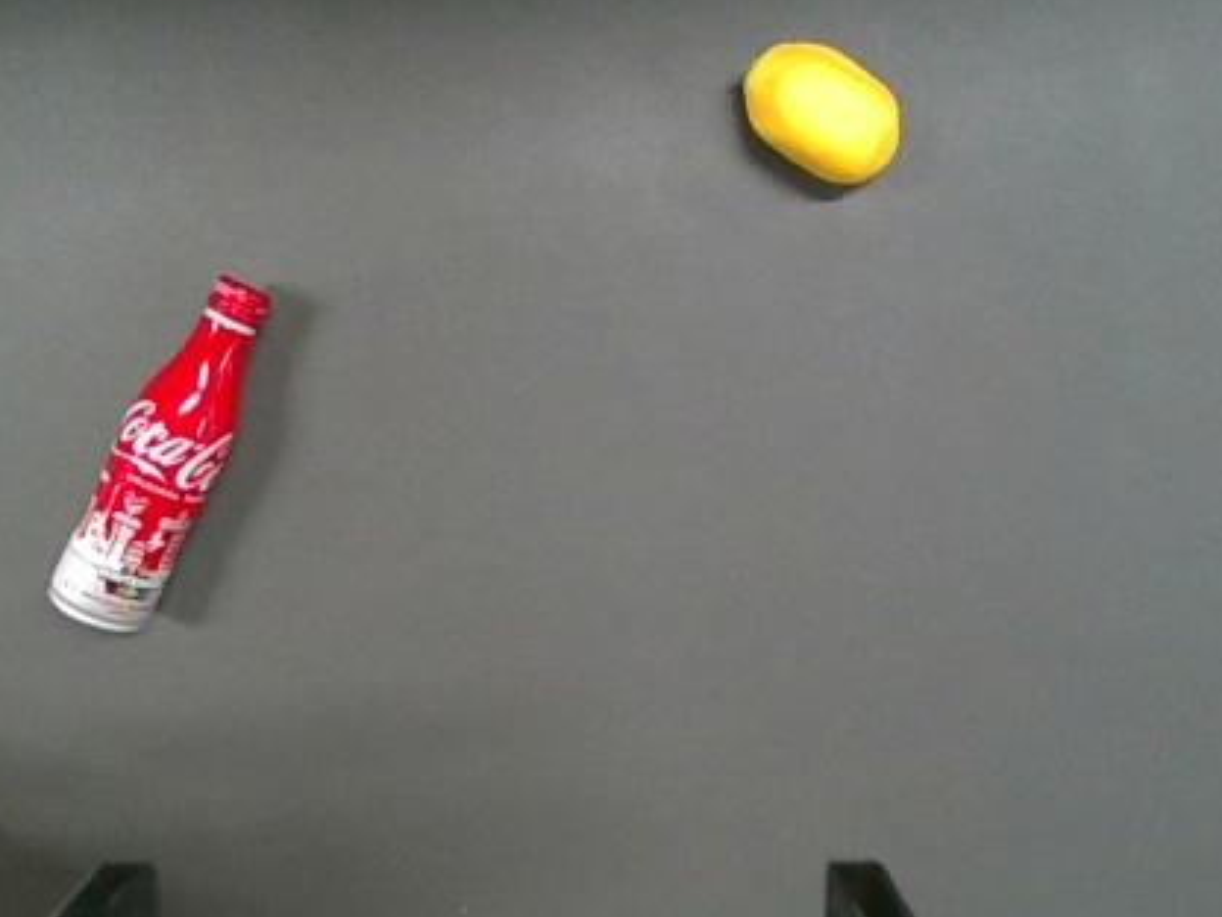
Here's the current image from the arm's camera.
Q: From the image, estimate how long the bottle really is. Answer in mm. Digits only.
A: 187
Q: Ignore everything else; how wide is the bottle in mm? Digits only.
A: 52
Q: Depth reading at the bottle in mm? Digits only.
A: 551
